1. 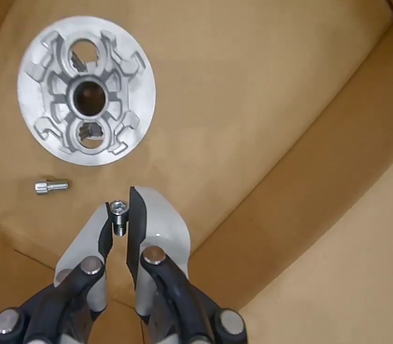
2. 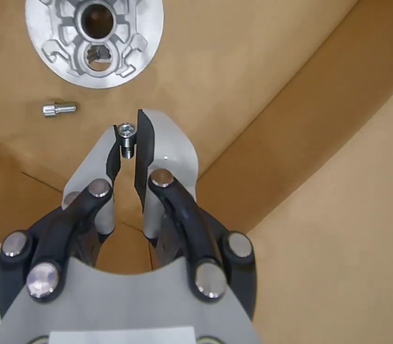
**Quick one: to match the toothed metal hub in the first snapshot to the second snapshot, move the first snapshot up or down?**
up

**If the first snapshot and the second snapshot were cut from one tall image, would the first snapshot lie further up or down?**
up

